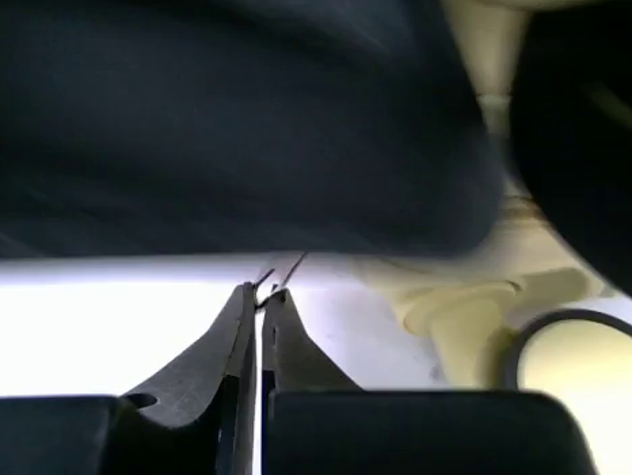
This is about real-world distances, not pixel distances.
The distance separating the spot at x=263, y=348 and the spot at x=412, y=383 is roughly 0.131 metres.
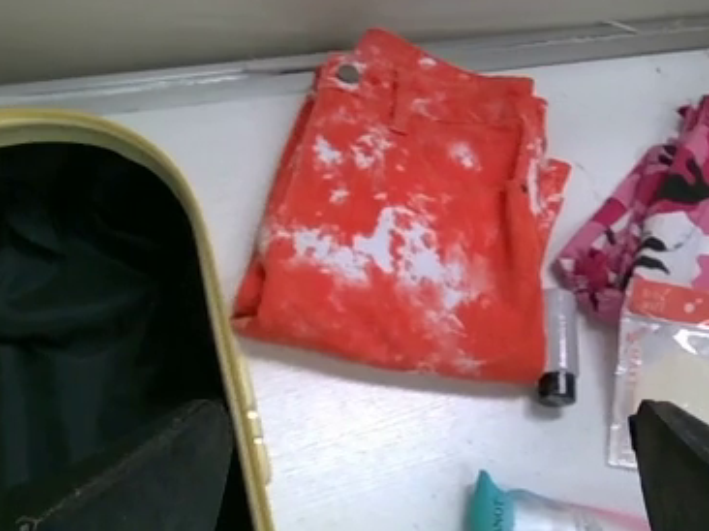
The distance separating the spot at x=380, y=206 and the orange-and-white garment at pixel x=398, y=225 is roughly 0.020 metres.
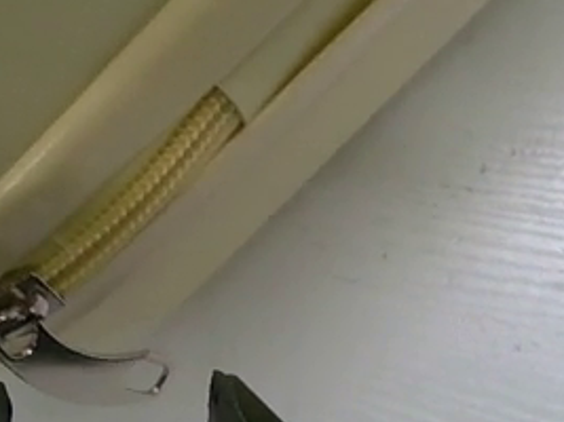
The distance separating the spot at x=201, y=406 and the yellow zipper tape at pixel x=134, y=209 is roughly 0.122 metres.
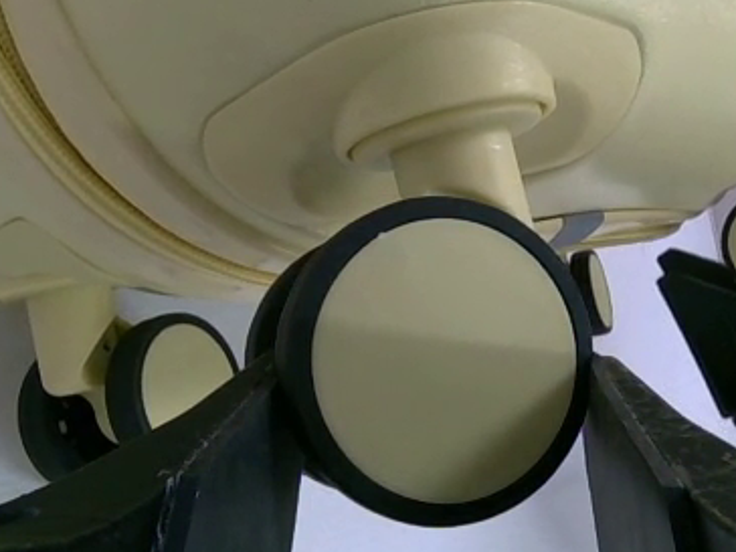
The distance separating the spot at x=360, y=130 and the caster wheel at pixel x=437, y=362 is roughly 0.046 metres.
